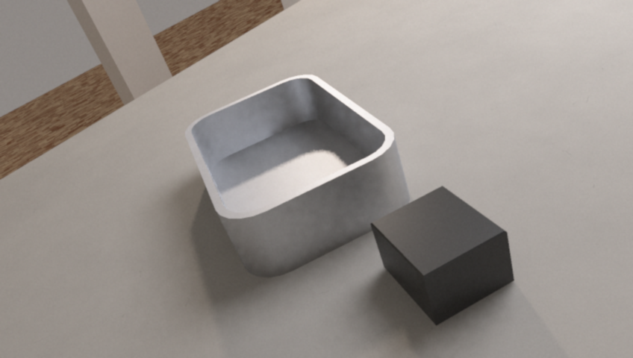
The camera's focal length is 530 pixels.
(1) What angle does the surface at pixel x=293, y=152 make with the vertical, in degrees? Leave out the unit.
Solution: 90
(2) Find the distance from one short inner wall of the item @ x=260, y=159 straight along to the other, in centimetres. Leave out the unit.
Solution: 14
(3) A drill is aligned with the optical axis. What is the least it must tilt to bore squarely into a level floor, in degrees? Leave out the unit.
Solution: 59
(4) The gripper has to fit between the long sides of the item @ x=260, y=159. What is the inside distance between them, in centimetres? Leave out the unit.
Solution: 9
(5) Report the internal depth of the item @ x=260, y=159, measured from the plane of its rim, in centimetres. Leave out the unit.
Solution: 3
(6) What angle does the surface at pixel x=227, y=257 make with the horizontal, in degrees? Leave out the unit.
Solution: 0
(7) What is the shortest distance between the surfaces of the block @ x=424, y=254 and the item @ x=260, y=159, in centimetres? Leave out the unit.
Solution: 3
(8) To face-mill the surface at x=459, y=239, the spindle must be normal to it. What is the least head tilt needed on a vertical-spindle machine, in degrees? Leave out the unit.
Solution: 0
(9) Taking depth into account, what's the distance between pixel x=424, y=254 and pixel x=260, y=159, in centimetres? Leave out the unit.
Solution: 19
